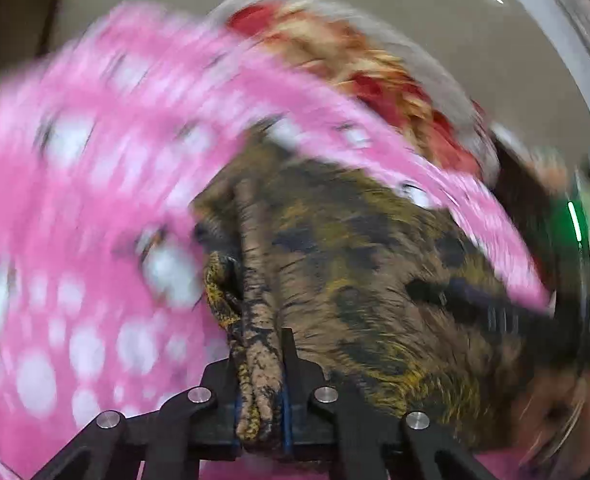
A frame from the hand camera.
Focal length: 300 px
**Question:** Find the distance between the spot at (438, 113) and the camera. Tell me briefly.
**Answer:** The z-distance from the camera to the spot at (438, 113) is 95.8 cm.

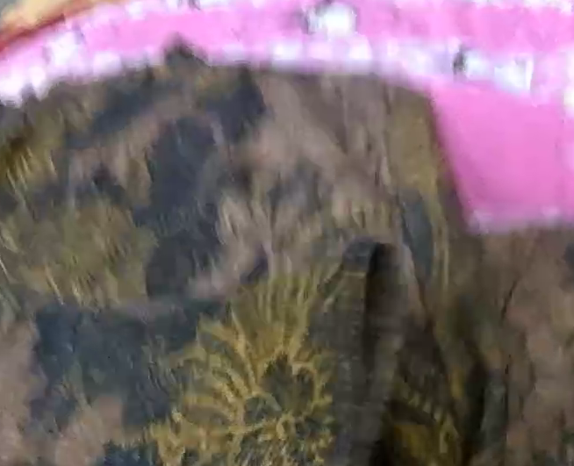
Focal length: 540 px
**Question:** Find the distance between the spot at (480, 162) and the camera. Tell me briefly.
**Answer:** The z-distance from the camera to the spot at (480, 162) is 18.5 cm.

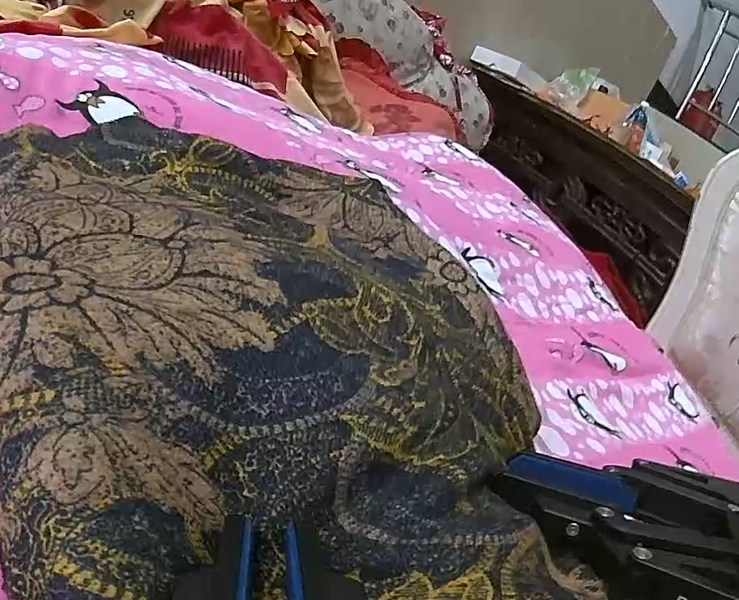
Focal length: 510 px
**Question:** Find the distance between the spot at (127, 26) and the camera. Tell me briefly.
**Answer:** The z-distance from the camera to the spot at (127, 26) is 39.7 cm.

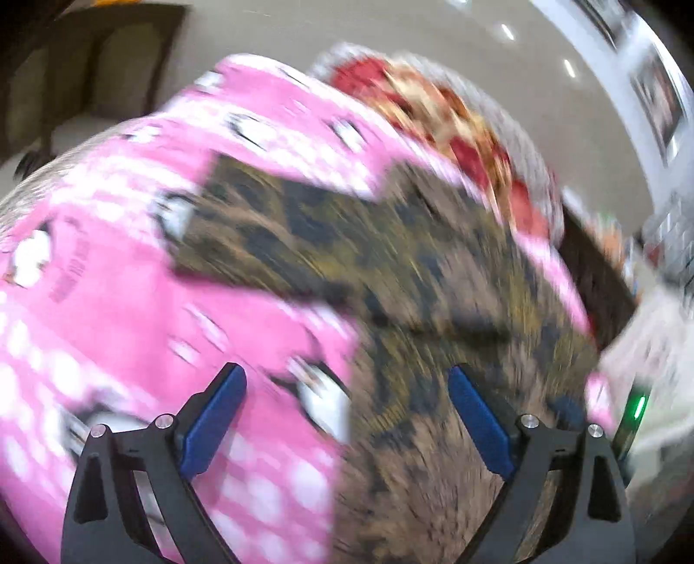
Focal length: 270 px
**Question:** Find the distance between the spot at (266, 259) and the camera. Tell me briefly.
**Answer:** The z-distance from the camera to the spot at (266, 259) is 16.2 cm.

